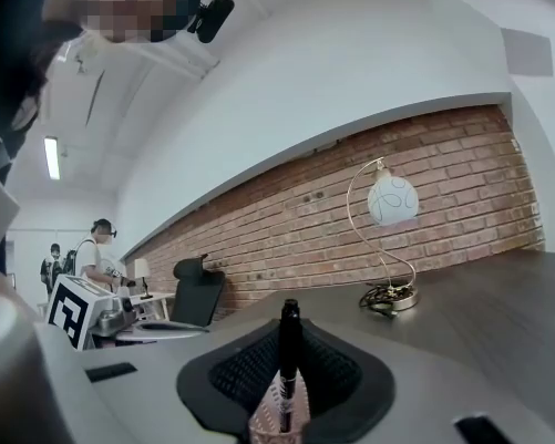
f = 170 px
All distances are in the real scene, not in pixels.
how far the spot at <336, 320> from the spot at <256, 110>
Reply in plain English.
The real-world distance between the spot at <336, 320> and the spot at <256, 110> is approximately 110 cm.
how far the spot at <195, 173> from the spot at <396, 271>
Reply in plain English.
The real-world distance between the spot at <195, 173> and the spot at <396, 271> is approximately 138 cm.
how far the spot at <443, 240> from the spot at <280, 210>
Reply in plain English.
The real-world distance between the spot at <443, 240> and the spot at <280, 210> is approximately 79 cm.
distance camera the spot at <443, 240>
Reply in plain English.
The camera is separated from the spot at <443, 240> by 49 cm.
